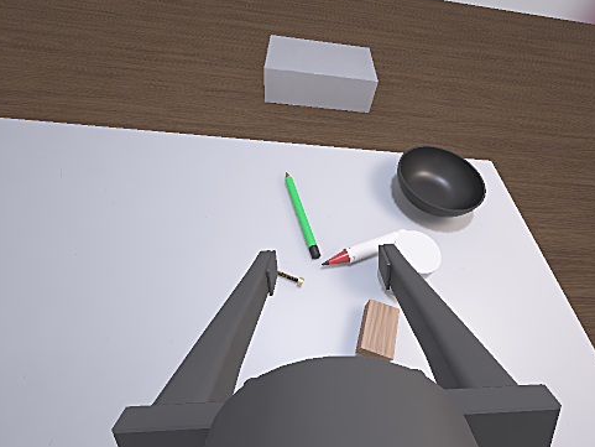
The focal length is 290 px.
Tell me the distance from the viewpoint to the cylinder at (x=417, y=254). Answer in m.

The cylinder at (x=417, y=254) sits about 0.289 m away.

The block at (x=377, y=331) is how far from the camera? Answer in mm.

Around 289 mm.

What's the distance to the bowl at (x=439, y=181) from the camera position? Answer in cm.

Approximately 43.2 cm.

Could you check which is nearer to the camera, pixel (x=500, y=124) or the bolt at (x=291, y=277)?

The bolt at (x=291, y=277) sits closer.

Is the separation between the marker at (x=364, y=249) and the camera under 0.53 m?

Yep

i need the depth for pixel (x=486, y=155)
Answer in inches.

Roughly 71.7 in.

